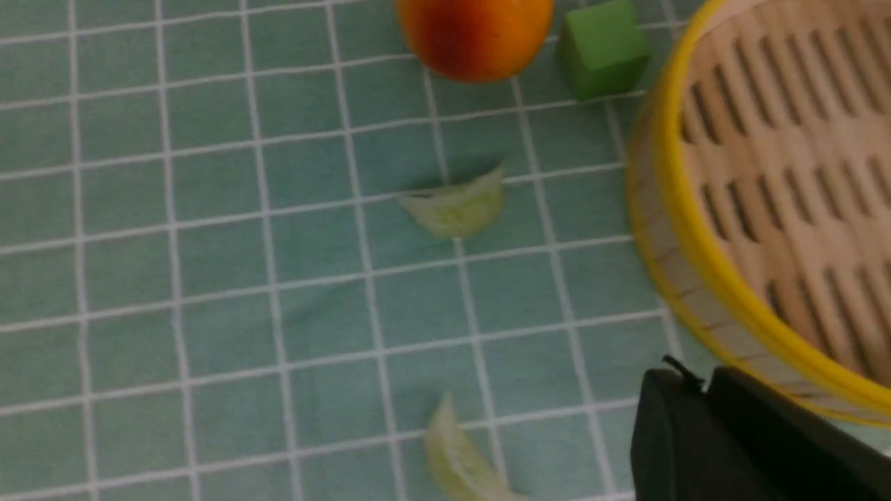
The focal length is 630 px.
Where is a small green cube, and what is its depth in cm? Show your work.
Position in the image: (603, 44)
Edge pixels: (558, 62), (646, 39)
Size in the image = √((646 - 558)² + (62 - 39)²) = 91 px
Physical size ≈ 4.7 cm
Distance from the camera = focal length · physical size / size in the image = 630 · 4.7 / 91 = 32.5 cm
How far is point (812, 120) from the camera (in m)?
0.31
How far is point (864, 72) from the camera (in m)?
0.33
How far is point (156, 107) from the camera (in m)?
0.35
